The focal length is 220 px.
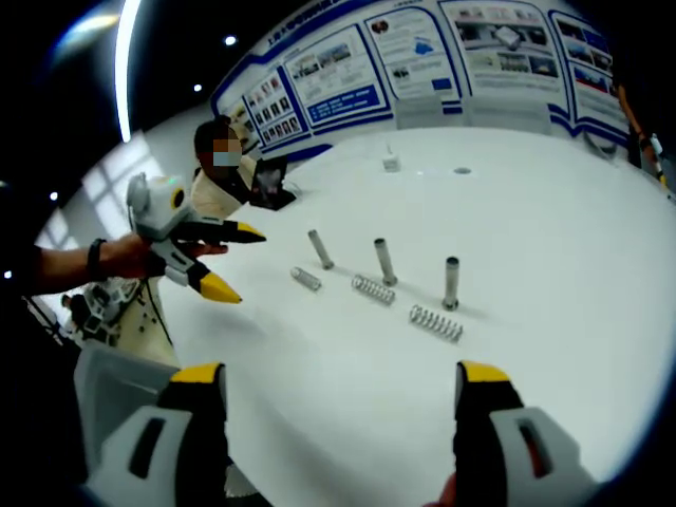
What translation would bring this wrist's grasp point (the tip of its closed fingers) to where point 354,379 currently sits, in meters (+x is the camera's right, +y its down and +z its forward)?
(0.007, 0.040, 0.047)

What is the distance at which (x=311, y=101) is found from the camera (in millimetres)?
2237

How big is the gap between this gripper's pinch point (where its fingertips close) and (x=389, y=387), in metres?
0.062

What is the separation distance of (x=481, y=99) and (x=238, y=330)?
3.718ft

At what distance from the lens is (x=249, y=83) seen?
239.6 cm

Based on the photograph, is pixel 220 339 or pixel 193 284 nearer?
pixel 193 284

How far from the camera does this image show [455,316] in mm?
184

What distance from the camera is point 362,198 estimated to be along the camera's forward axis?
0.433 m

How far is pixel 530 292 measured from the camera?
0.163 m

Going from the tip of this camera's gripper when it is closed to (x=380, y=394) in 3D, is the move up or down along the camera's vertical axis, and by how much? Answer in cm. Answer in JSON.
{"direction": "down", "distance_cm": 4.5}

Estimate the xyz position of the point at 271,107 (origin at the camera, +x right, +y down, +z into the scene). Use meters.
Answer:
(-1.025, -2.284, 2.576)

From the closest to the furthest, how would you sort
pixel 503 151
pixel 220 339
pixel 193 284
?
pixel 193 284, pixel 220 339, pixel 503 151

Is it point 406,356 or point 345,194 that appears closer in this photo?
point 406,356

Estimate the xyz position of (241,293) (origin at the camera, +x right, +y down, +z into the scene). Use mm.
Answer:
(-159, 49, 326)

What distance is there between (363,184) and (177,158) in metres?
4.455

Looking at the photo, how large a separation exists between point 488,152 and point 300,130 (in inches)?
113.19

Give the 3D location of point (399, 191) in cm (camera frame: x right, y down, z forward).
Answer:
(11.4, -13.7, 40.8)

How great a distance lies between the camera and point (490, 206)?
0.284 m

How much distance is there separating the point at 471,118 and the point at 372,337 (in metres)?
1.021

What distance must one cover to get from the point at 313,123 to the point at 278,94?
0.734 meters

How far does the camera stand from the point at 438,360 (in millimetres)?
159

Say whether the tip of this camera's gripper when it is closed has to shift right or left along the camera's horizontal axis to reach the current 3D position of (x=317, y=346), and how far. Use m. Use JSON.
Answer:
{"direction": "left", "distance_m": 0.028}

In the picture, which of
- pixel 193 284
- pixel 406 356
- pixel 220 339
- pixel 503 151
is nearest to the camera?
pixel 406 356

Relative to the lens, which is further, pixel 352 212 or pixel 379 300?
pixel 352 212

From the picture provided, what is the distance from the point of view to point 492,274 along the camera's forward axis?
0.654ft

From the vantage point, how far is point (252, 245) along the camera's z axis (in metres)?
0.443

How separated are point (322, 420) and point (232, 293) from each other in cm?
15.1
